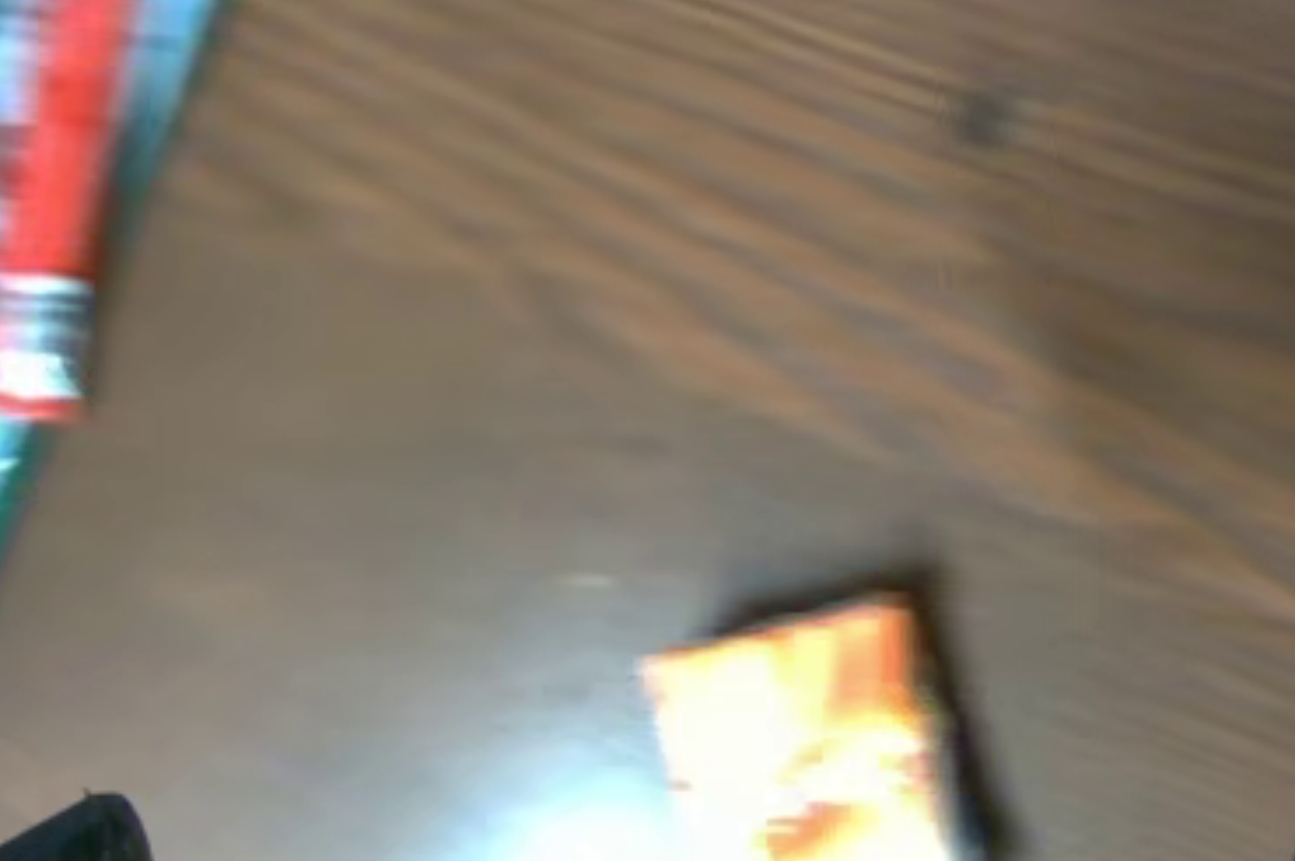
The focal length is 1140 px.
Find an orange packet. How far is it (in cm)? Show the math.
Location: (799, 719)
Opposite edges: (690, 841), (947, 773)
Size in the image = sqrt((947 - 690)^2 + (841 - 773)^2) = 266 px
Physical size ≈ 5.6 cm
Depth = focal length * physical size / size in the image = 1140 * 5.6 / 266 = 24.0 cm
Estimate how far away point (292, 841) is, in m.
0.292
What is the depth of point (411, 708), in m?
0.287
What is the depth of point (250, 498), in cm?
30.4
